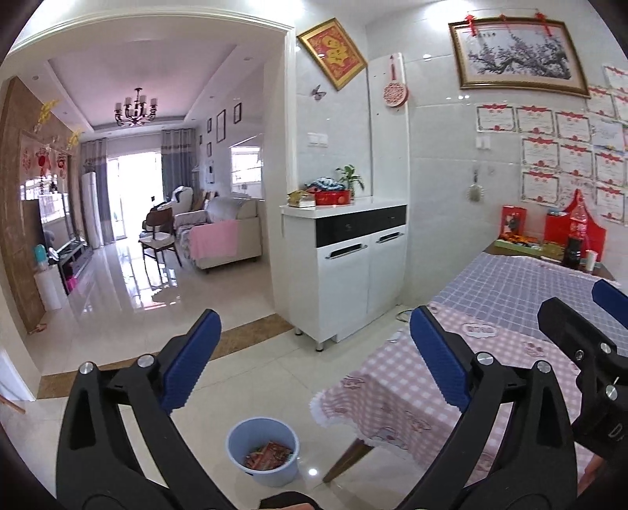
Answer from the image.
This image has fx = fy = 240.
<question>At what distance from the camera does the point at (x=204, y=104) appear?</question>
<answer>3.5 meters</answer>
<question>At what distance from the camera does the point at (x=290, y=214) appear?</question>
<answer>1.3 meters</answer>
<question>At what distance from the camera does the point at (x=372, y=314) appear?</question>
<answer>1.7 meters</answer>
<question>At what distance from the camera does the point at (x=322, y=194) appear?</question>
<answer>1.3 meters</answer>
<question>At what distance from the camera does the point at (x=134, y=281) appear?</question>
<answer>2.3 meters</answer>
